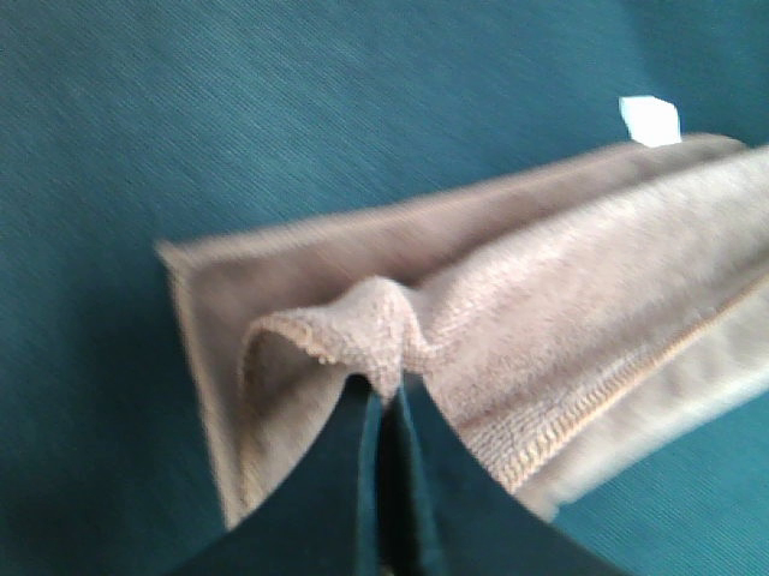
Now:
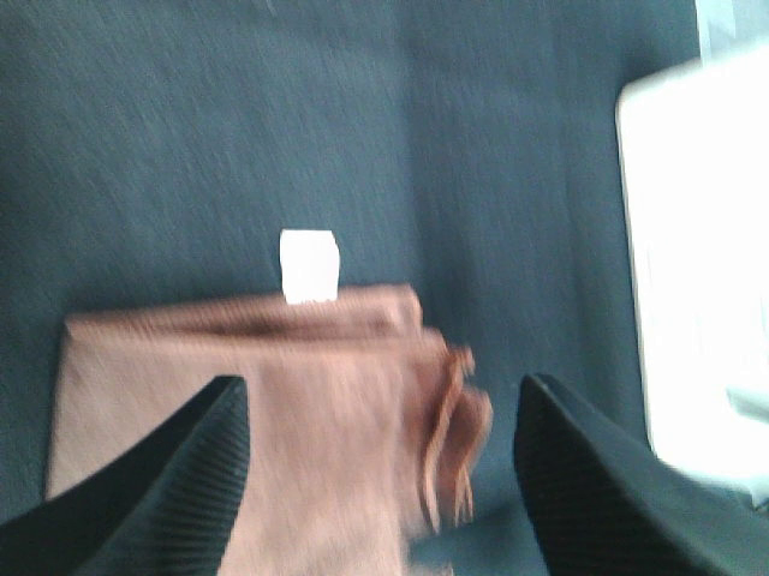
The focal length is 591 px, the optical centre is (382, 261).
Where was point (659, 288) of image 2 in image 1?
out of view
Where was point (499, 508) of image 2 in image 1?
out of view
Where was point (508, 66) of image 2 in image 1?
out of view
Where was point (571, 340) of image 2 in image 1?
out of view
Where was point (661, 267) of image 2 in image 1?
out of view
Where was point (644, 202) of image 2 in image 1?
out of view
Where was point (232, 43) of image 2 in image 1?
out of view
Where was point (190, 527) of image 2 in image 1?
on the gripper
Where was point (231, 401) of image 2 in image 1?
on the gripper
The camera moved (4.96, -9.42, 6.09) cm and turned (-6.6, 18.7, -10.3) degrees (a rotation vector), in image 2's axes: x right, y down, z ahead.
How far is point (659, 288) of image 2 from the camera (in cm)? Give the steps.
Match in image 1: out of view, so can't triangulate
Estimated depth: about 46.3 cm
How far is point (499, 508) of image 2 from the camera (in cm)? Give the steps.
Match in image 1: out of view, so can't triangulate
Estimated depth: about 34.1 cm
